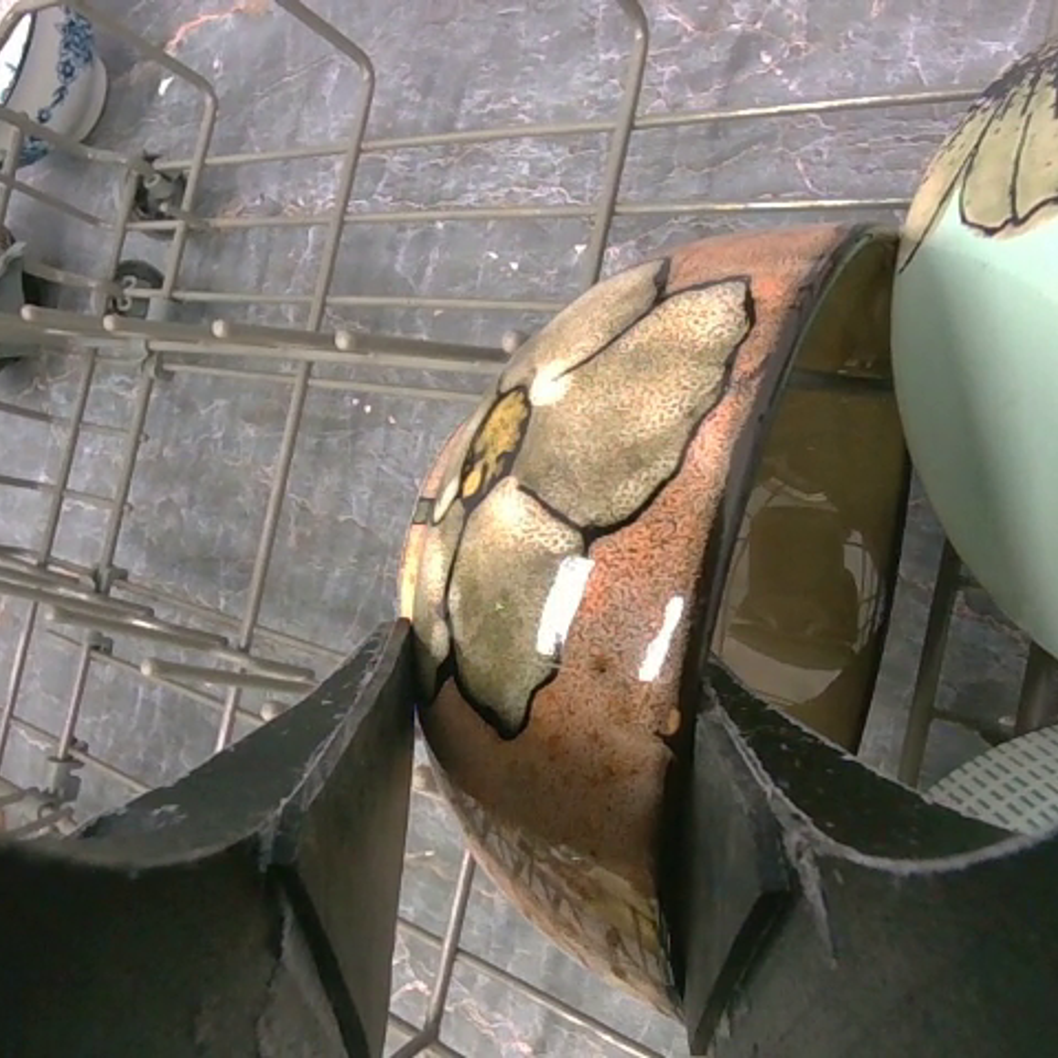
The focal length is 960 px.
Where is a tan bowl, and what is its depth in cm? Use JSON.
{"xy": [664, 490], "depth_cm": 11.1}
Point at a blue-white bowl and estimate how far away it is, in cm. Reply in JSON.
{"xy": [47, 78], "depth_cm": 44.0}
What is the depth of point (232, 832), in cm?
6.7
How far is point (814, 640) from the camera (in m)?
0.197
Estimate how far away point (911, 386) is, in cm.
14.6
